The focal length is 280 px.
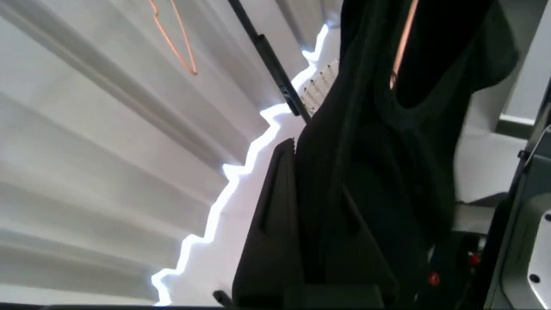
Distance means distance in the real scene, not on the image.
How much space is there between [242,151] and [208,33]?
53.0 cm

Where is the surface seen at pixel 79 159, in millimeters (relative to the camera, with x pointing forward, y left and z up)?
(851, 585, -2)

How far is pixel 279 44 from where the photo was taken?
1267mm

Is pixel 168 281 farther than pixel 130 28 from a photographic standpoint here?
Yes

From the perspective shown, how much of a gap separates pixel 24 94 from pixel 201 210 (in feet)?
2.427

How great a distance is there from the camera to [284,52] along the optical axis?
1309 millimetres

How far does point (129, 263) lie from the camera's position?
42.85 inches

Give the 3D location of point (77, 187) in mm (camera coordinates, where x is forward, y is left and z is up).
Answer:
(871, 607, -88)

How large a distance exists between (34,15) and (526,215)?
1016 millimetres

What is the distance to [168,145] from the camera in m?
1.057

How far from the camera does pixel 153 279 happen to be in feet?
3.935

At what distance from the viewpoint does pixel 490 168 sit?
39.51 inches

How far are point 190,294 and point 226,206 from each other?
1.330ft

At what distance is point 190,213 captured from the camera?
1.216m

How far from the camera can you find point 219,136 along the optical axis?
1.213 metres

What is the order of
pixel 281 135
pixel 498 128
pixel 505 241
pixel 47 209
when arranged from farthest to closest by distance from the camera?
pixel 281 135
pixel 498 128
pixel 47 209
pixel 505 241

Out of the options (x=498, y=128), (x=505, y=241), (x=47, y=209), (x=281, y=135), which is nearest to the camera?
(x=505, y=241)

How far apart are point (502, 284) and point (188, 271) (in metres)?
1.231

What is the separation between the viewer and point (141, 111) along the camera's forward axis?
0.949 meters

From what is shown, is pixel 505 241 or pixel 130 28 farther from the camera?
pixel 130 28

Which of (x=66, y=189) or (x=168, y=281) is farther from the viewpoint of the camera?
(x=168, y=281)

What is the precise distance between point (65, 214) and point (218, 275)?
0.628 metres

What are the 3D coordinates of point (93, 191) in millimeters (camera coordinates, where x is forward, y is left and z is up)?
(908, 579, -106)
